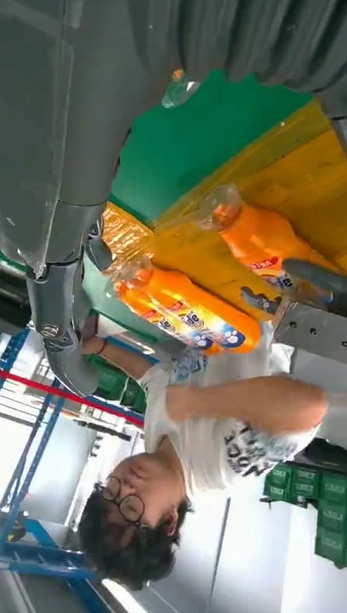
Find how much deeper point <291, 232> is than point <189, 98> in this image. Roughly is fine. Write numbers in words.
eight centimetres
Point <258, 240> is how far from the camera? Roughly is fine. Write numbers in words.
forty centimetres
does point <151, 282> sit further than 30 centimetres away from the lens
yes
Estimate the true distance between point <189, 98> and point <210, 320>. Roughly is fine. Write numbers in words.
forty centimetres
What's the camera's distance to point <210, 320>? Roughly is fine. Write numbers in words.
sixty-five centimetres
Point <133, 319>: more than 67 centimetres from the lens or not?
yes
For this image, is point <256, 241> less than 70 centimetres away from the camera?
yes
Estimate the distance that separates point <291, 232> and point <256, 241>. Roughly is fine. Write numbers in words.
four centimetres
